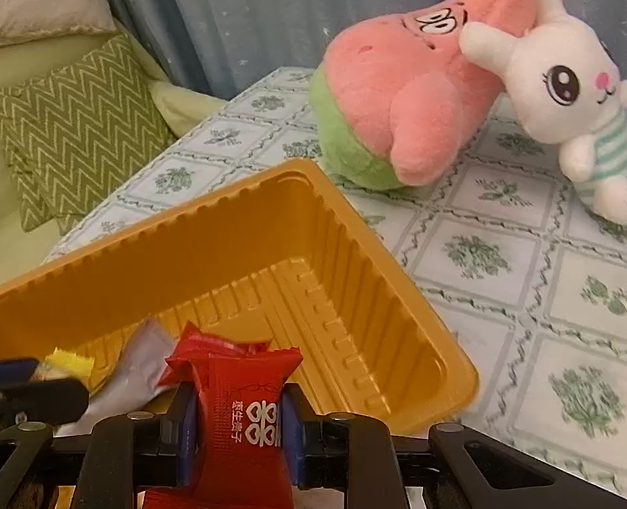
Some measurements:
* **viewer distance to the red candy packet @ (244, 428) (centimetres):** 12.4
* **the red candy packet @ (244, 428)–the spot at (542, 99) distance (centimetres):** 30.8
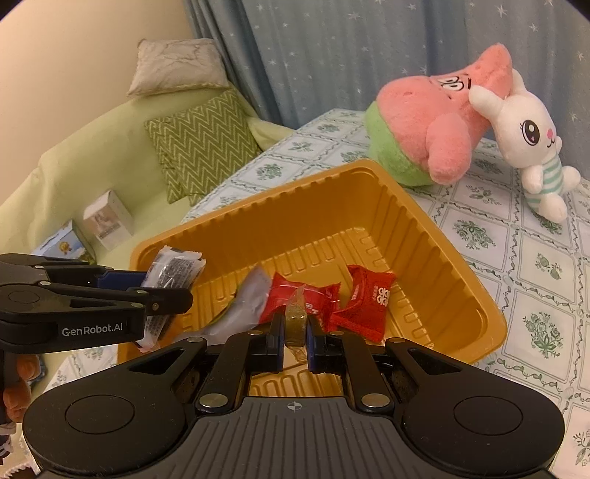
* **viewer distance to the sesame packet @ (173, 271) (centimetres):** 19.9
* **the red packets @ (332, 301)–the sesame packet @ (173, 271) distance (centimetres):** 12.8
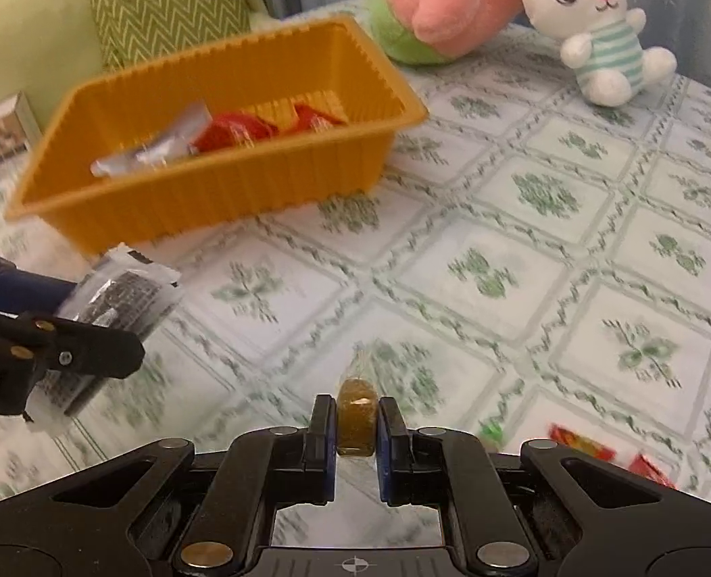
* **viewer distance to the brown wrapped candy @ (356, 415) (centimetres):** 12.8
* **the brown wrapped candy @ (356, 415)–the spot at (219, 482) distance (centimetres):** 5.7
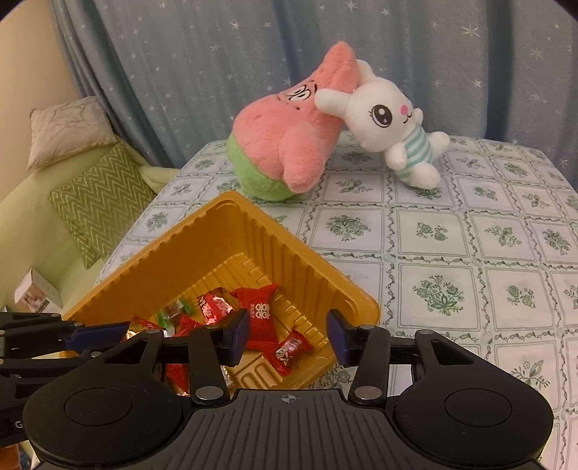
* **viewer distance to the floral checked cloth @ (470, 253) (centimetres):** 25.2
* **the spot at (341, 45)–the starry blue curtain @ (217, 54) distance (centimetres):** 51.5
